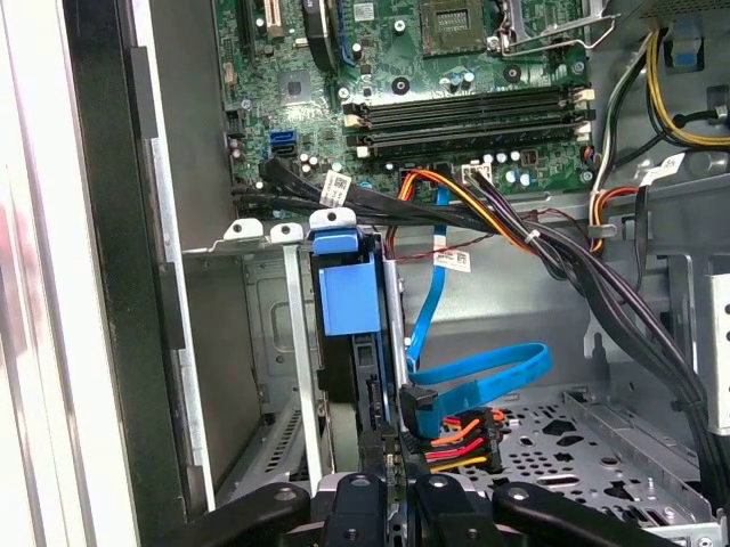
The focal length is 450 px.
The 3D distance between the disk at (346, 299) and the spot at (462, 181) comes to 150 mm.
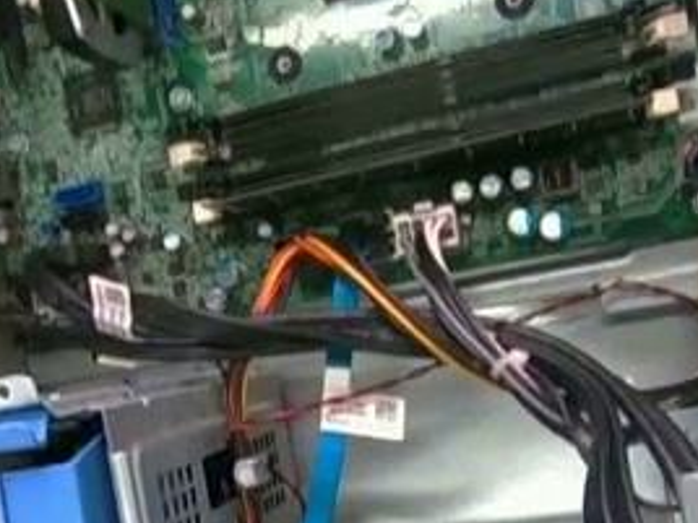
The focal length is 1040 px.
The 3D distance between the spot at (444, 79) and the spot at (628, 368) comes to 109 mm.
